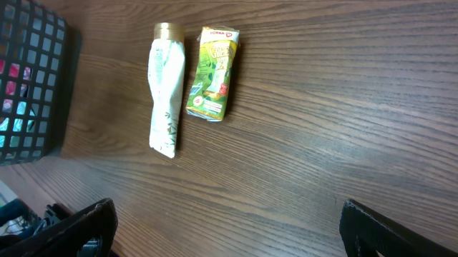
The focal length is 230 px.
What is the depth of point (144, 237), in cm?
41.1
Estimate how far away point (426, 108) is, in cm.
24.5
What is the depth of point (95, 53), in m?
0.543
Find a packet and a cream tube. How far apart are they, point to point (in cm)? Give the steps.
Packet: at (207, 100), depth ≈ 32.7 cm
Cream tube: at (166, 63), depth ≈ 35.8 cm
Offset in the image plane ≈ 9.0 cm
Depth offset = 35.8 - 32.7 = 3.1 cm
Straight-line distance = √(offset in the image plane² + depth offset²) = √(9.0² + 3.1²) = 9.5 cm
